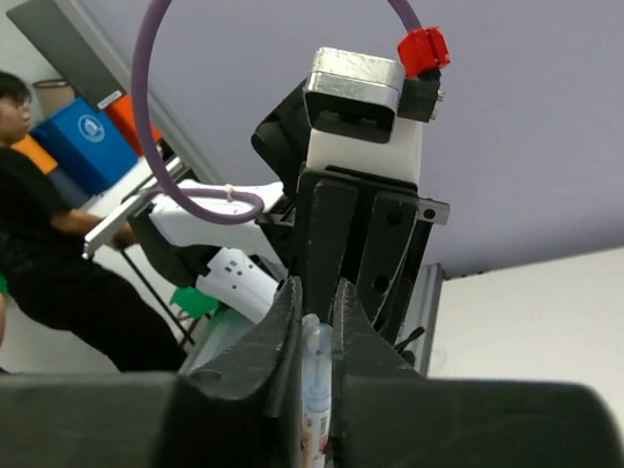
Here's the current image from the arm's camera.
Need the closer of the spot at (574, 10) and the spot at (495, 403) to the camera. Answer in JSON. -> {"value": "spot at (495, 403)"}
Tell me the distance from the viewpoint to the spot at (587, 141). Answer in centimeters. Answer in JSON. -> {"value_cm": 59.7}
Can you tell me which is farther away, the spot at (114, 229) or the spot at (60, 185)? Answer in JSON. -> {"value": "spot at (60, 185)"}
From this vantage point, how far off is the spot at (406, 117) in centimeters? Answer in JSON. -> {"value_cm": 22.1}
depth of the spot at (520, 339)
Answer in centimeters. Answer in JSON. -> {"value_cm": 61.9}
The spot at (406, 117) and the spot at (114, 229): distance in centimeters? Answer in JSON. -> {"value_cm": 81.3}
